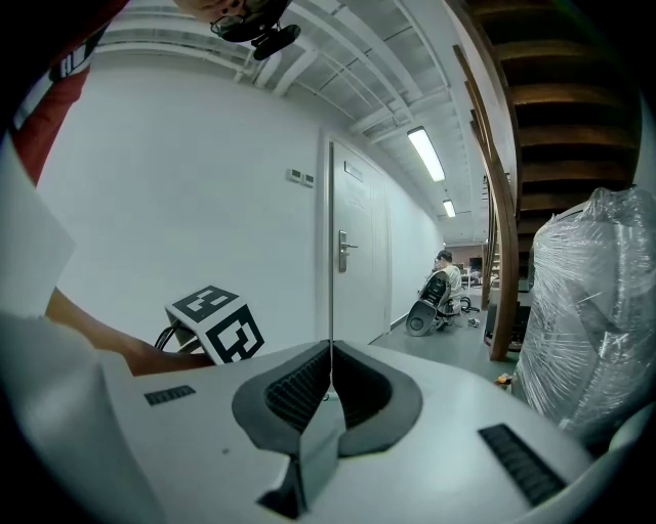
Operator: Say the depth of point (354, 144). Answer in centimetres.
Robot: 154 centimetres
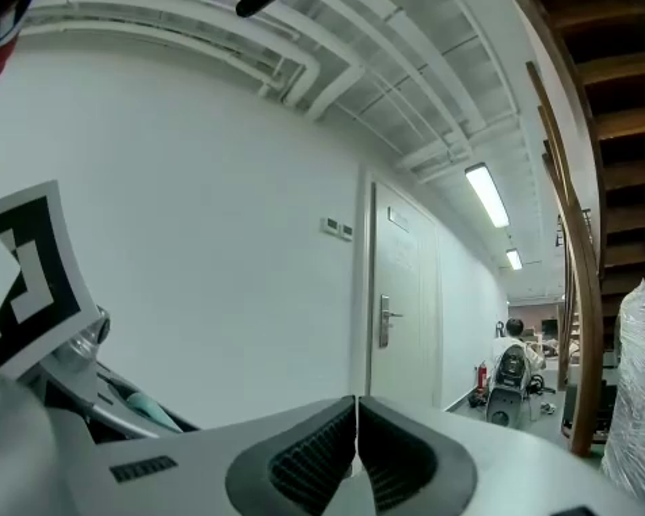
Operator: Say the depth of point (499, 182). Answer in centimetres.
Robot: 198 centimetres
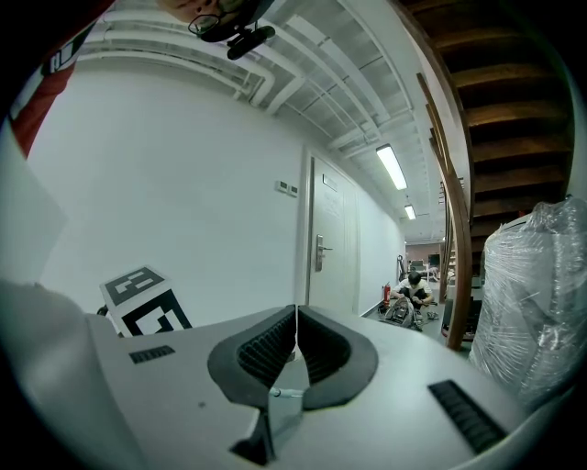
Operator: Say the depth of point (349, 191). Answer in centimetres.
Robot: 196 centimetres
